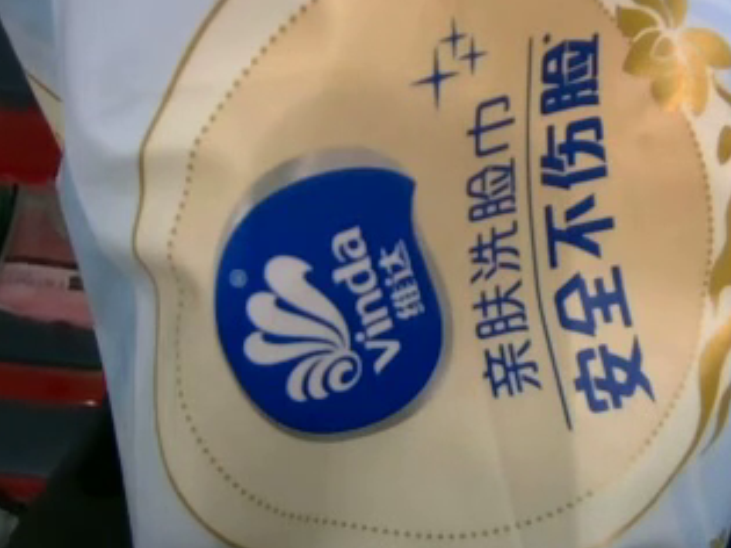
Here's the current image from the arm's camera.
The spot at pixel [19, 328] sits 729 mm from the camera.
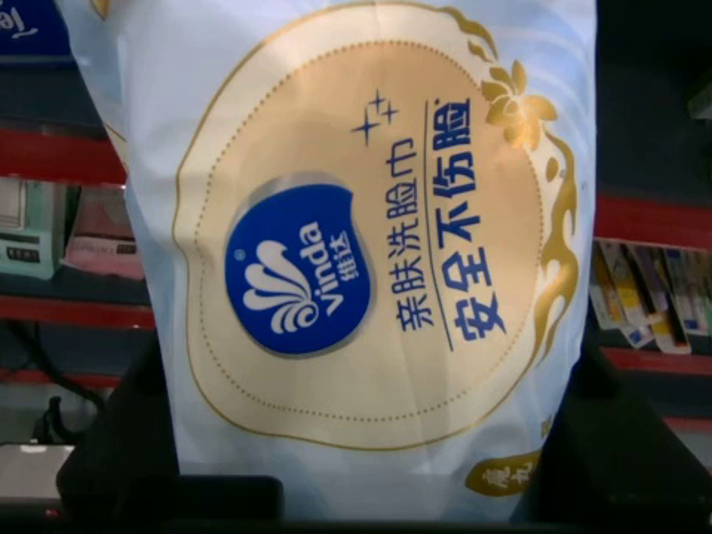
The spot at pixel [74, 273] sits 687 mm from the camera.
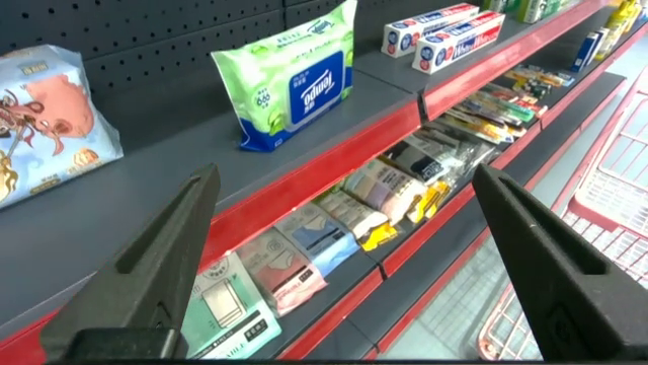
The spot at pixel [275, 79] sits 324 mm from the camera.
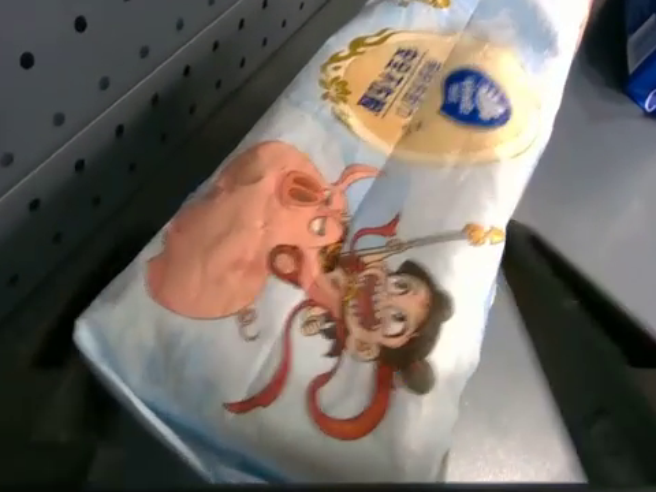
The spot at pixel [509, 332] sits 197 mm from the camera.
